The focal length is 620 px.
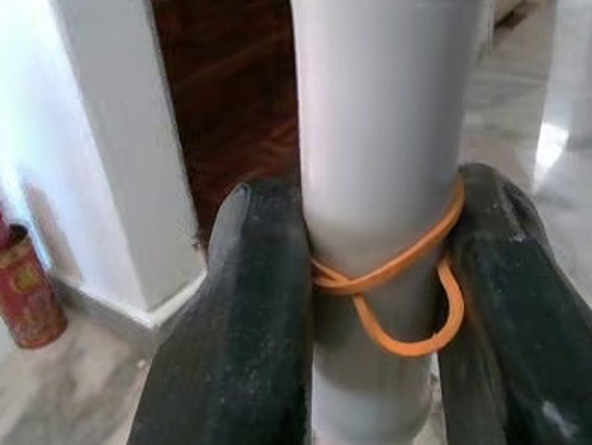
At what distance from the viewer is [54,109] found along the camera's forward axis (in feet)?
2.894

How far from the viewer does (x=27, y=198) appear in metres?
1.117

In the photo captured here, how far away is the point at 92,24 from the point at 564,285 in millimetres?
853

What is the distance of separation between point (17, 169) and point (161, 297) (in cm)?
33.3

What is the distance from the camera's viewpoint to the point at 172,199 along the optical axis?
102.2cm

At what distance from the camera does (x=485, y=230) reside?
74 millimetres

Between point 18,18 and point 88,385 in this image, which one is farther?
point 88,385

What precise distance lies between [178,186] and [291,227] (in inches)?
38.21

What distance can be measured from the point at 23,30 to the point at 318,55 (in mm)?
879

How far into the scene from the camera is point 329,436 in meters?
0.107

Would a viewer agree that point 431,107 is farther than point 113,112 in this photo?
No

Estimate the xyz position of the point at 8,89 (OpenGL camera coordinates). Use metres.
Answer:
(-0.434, 0.201, -0.933)

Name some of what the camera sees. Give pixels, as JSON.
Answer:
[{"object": "orange rubber band", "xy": [405, 258]}]

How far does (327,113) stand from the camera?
0.068m

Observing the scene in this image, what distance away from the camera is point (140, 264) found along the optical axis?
101.3cm

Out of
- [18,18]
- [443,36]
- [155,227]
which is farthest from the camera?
[155,227]

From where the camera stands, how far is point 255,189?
0.085 metres

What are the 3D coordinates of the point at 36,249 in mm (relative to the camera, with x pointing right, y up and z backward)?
(-493, -49, -1203)
